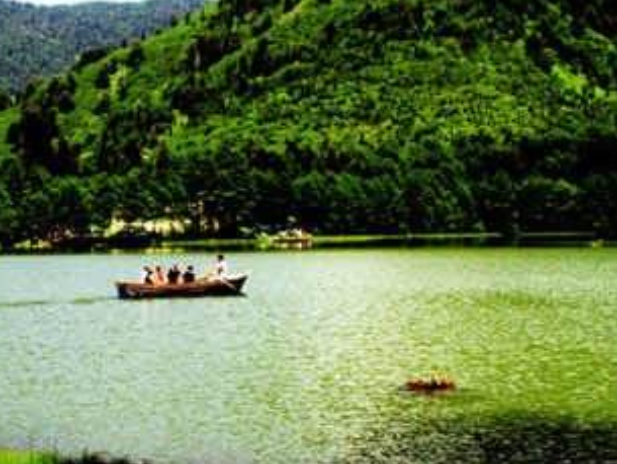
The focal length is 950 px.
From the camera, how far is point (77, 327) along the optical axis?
54.1 meters

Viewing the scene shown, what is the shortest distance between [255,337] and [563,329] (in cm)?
1549

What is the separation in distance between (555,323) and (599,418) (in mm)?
24543

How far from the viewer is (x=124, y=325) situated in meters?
55.5

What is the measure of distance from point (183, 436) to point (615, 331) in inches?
1167

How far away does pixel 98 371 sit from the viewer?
3775cm

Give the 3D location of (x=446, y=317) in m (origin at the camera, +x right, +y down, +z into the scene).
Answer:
(7.78, 4.95, 56.33)

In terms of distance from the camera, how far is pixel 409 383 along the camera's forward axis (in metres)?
33.4

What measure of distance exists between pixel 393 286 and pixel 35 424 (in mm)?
55803

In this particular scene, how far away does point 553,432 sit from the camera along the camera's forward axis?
26.6 meters

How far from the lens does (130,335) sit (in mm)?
50584

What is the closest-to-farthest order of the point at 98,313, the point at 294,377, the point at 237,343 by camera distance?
1. the point at 294,377
2. the point at 237,343
3. the point at 98,313

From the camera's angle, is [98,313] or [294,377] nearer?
[294,377]

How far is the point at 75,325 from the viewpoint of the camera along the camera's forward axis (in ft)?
181

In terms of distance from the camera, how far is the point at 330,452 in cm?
2384

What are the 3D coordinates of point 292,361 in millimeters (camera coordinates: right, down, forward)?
(-733, 5487, 40174)

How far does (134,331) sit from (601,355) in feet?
80.5

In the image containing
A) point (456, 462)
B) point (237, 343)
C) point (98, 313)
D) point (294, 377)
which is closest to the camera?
point (456, 462)

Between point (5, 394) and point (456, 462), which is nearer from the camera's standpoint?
point (456, 462)

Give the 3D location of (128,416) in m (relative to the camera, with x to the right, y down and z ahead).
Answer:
(-5.55, 5.70, 28.63)

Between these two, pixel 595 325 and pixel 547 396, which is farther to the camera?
pixel 595 325

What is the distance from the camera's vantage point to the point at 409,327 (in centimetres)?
5148

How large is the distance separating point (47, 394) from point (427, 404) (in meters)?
13.1
